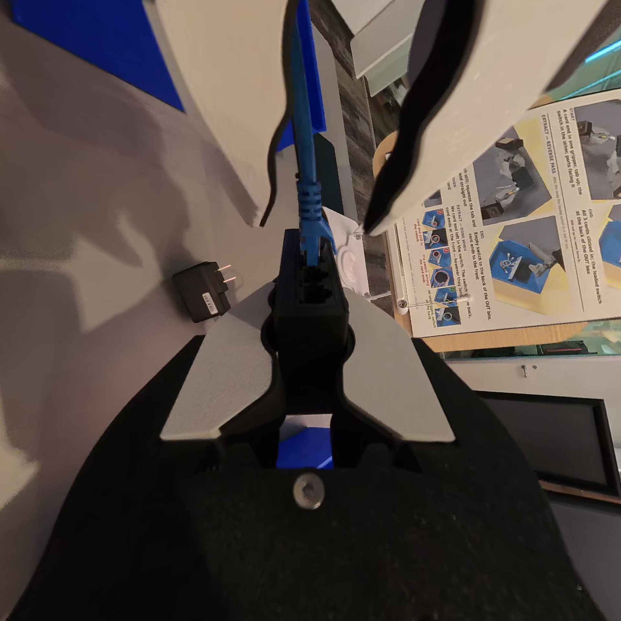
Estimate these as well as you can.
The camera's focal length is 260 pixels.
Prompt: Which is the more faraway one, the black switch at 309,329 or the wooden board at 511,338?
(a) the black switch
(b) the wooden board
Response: b

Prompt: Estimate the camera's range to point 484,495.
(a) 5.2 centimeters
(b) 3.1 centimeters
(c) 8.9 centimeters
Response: a

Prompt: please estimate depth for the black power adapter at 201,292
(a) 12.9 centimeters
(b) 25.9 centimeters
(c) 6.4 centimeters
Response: b

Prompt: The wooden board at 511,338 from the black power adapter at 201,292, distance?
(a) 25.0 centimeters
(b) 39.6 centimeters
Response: b

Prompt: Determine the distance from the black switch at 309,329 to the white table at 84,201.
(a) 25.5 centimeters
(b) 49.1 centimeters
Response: a

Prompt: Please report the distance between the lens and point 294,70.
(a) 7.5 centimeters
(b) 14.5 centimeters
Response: a

